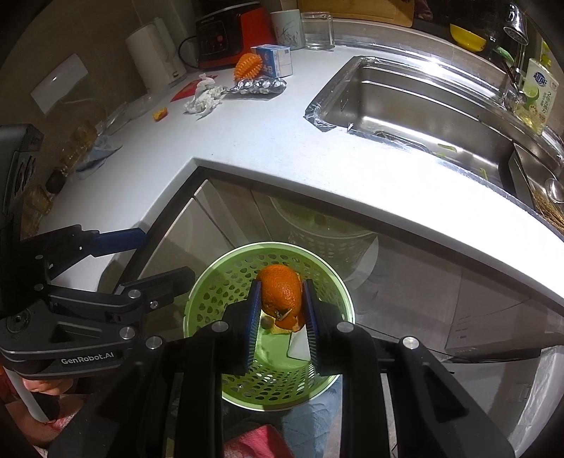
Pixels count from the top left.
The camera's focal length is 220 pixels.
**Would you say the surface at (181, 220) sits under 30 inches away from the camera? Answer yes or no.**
yes

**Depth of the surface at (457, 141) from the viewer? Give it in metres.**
around 0.424 metres

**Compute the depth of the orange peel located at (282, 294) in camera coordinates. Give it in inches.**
around 4.3 inches

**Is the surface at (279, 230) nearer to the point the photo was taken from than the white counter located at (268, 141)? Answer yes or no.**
no

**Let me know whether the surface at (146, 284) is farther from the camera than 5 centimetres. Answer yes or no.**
yes

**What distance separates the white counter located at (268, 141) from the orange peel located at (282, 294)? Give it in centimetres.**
around 19.7 centimetres

